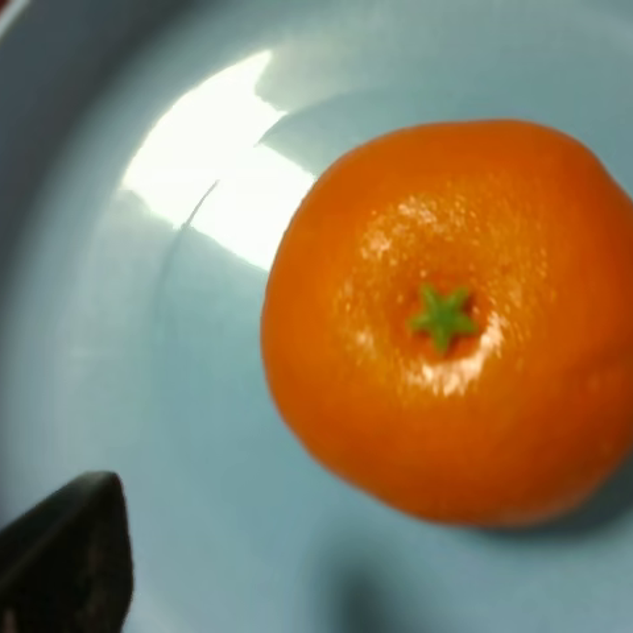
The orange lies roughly 2.9cm from the fingertips.
